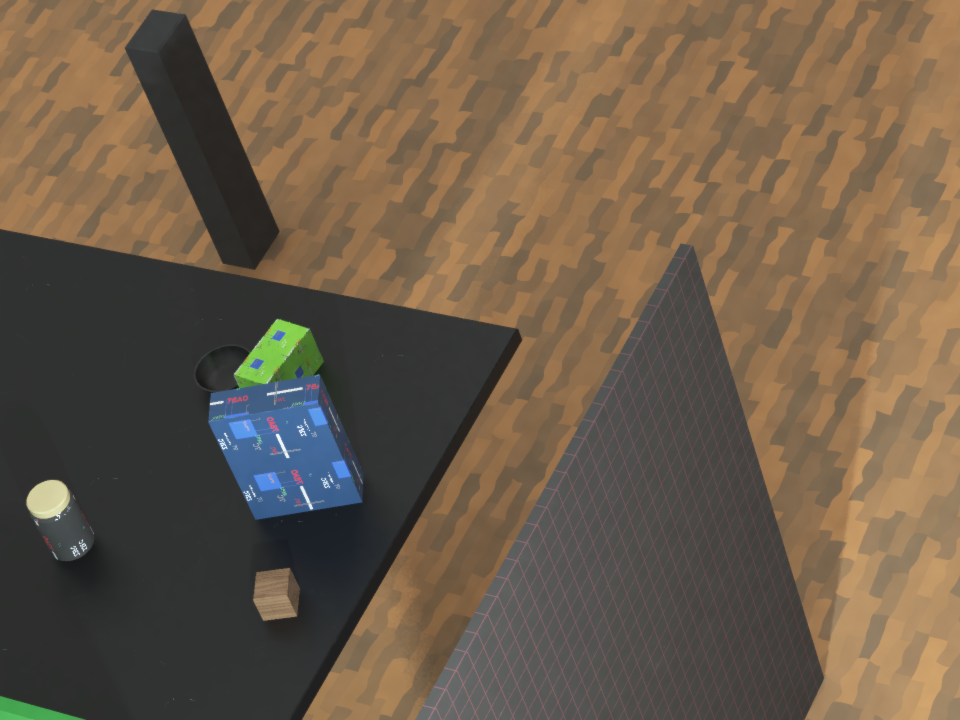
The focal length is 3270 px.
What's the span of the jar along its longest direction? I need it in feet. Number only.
0.4

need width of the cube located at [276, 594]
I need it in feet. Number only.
0.2

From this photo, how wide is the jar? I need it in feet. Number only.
0.2

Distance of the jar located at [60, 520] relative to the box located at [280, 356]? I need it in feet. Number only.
1.4

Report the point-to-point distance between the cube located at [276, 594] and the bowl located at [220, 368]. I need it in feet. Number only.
1.7

